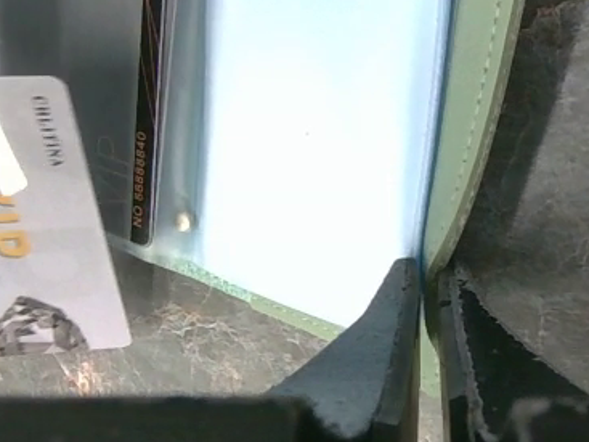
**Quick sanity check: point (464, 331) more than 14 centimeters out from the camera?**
No.

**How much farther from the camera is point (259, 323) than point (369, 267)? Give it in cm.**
Approx. 3.3 centimeters.

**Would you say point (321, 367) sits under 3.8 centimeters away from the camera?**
No.

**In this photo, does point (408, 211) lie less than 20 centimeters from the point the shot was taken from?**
Yes.

